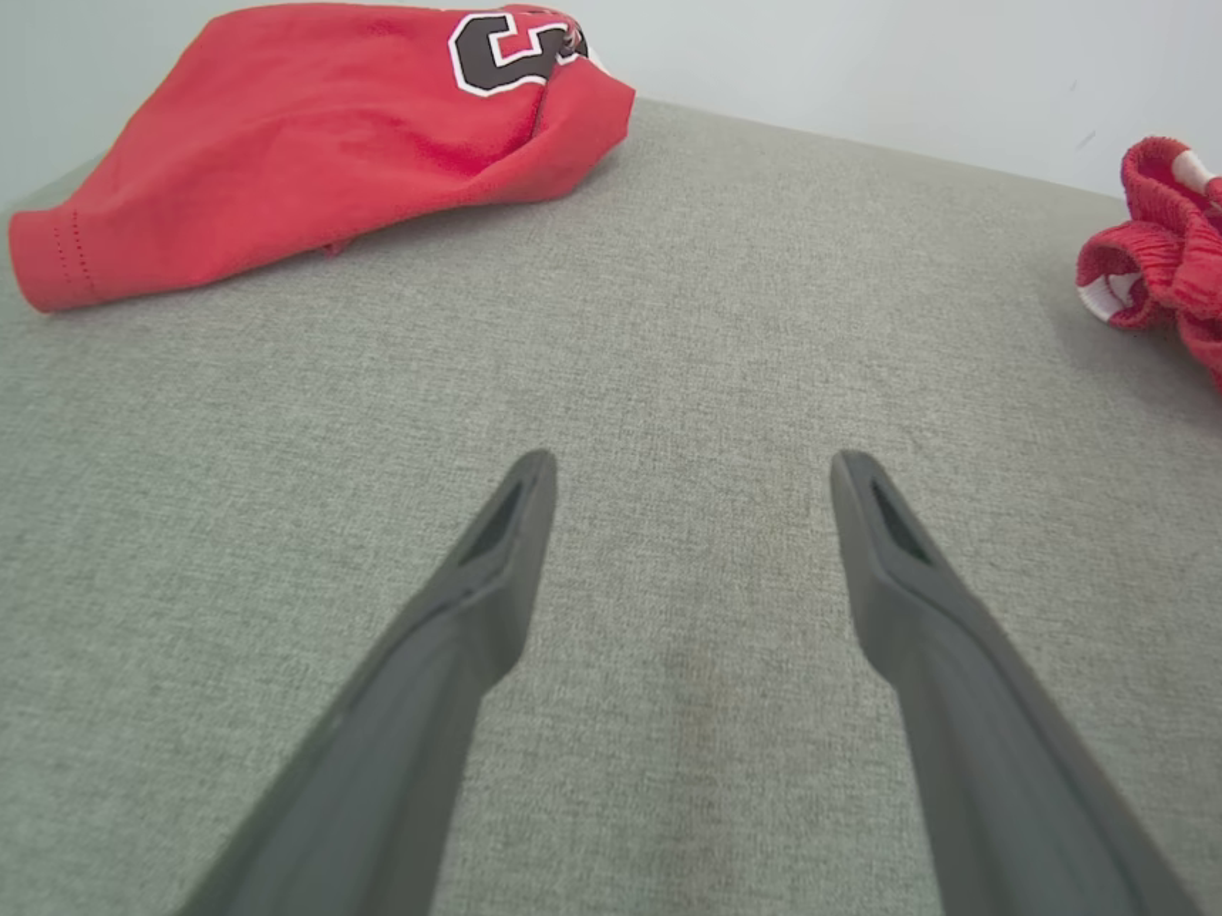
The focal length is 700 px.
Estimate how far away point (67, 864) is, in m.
0.12
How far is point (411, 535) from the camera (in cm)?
16.6
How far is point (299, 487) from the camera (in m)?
0.17
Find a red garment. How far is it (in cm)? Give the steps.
Position in the image: (335, 120)
Edge pixels: (86, 181), (587, 56)
Apparent span = √((587 − 86)² + (181 − 56)²) = 516 px
True span ≈ 18.5 cm
Depth = focal length × true span ÷ apparent span = 700 × 18.5 ÷ 516 = 25.1 cm
